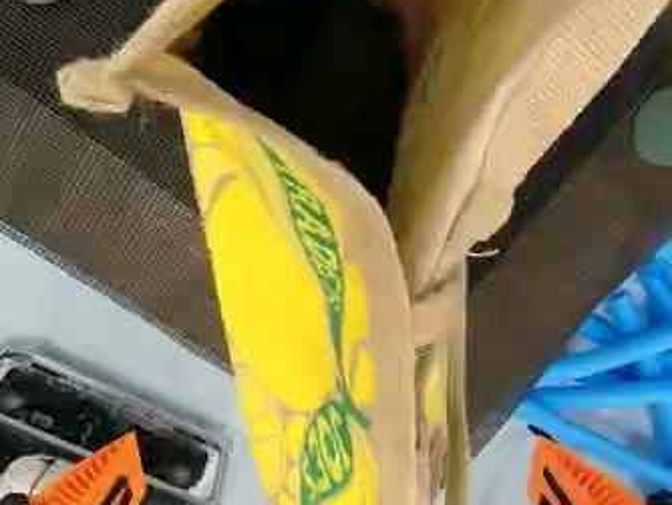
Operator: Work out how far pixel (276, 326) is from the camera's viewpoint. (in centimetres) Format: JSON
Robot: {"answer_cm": 36.2}
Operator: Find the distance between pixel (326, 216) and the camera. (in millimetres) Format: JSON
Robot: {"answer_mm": 227}
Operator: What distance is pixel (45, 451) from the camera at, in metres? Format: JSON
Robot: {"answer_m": 0.805}
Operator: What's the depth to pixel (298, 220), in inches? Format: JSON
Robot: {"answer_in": 10.6}
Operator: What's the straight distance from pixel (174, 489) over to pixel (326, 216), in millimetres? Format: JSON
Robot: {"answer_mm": 859}
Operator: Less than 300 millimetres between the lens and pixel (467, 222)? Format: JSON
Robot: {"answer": true}
